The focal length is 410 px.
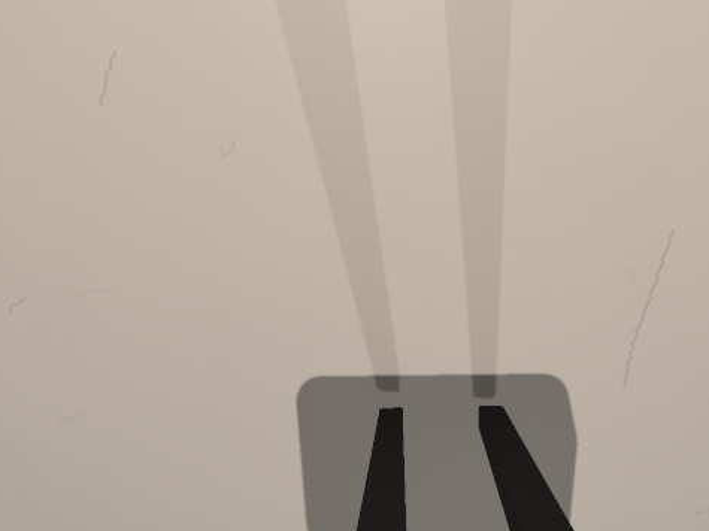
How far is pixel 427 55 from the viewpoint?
83mm

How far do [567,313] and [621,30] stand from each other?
2.39 inches

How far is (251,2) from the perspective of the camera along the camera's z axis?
8.6 cm

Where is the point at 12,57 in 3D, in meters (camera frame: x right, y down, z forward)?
(-0.074, -0.045, 0.098)

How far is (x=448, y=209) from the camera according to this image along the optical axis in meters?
0.091

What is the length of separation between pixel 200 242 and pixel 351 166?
1.62 inches

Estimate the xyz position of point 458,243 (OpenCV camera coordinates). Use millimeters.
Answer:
(24, -5, 92)

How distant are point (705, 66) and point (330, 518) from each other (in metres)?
0.144

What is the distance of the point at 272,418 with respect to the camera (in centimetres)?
11.2

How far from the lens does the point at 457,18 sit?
0.081 m

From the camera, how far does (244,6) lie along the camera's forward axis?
0.087m

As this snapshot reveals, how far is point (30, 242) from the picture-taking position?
0.358ft

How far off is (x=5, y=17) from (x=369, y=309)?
0.330ft

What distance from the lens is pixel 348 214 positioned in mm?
95

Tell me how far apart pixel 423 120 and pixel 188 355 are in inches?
3.28

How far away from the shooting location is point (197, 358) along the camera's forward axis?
0.364 feet

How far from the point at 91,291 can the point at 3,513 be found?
3.31 inches

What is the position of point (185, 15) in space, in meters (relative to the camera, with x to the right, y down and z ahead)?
(-0.035, -0.052, 0.089)
